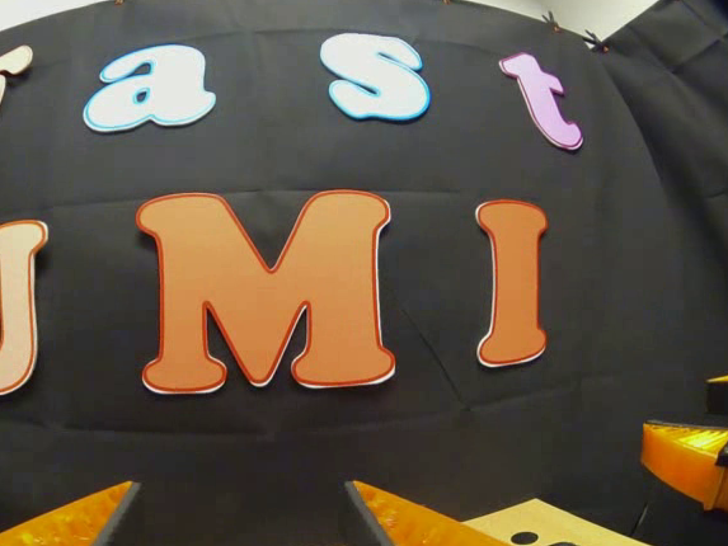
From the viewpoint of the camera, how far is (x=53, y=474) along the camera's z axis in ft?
1.448

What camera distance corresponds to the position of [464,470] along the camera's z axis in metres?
0.627

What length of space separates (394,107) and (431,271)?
0.333m

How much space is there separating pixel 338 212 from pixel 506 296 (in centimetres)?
30.9

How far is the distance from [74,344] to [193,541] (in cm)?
45.5

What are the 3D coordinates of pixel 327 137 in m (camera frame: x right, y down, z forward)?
(-0.047, -0.247, 0.626)

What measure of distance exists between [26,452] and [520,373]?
0.861m

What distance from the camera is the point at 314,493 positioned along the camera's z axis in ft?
1.881

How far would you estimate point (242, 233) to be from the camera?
554mm

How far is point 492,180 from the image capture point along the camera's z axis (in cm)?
68.6

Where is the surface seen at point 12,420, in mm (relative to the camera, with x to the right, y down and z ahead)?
(-545, 271, 425)

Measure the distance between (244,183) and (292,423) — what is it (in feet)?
1.367

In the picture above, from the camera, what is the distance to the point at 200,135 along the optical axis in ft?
1.899

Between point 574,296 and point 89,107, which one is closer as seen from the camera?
point 89,107

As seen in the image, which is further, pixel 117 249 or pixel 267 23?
pixel 267 23

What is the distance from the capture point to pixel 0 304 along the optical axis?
444 mm

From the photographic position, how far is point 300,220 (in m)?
0.576

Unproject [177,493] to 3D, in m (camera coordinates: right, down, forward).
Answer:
(-0.273, 0.402, 0.508)

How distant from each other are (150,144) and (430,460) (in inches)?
29.19

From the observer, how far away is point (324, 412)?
57.3 centimetres
